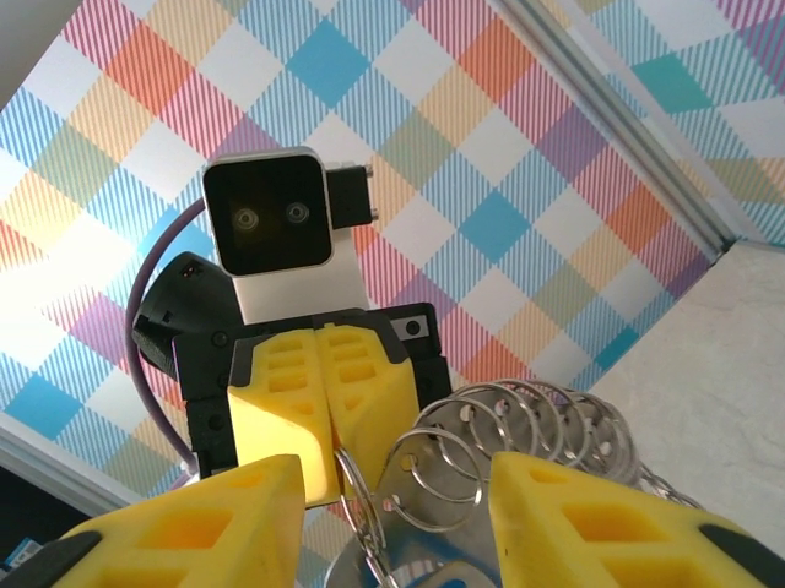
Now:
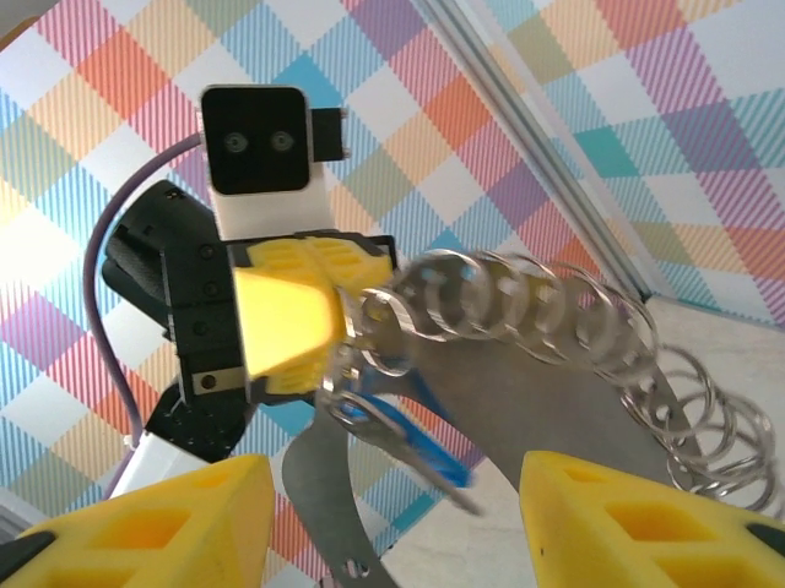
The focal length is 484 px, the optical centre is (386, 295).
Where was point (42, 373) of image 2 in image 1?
[115, 366]
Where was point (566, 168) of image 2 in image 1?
[625, 107]
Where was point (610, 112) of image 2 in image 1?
[673, 36]
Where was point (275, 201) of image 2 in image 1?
moved
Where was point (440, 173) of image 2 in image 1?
[483, 130]
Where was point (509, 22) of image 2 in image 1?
out of view
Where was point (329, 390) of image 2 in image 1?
moved
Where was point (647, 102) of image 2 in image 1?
[718, 18]
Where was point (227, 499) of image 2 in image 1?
on the gripper
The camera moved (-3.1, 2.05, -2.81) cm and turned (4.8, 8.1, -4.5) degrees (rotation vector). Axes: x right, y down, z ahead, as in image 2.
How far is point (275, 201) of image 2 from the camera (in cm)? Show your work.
Match in image 1: it moved, so can't triangulate
Depth ≈ 20.2 cm
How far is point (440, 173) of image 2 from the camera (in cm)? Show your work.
Match in image 1: (483, 130)
Lens distortion: small
Corrected for the turn = (483, 130) rotated by (-4.8, -8.1, 4.5) degrees = (422, 182)
Shift in x = 422 - 440 = -18 px
Pixels from centre = 422 - 386 = 36 px
Depth = (focal length × move right - pixels from centre × move ahead) / shift = (484 × (-3.1) - 36 × (-2.81)) / (-18) = (-1500.4 - (-101.16)) / (-18) = -1399.24 / (-18) = 77.7 cm
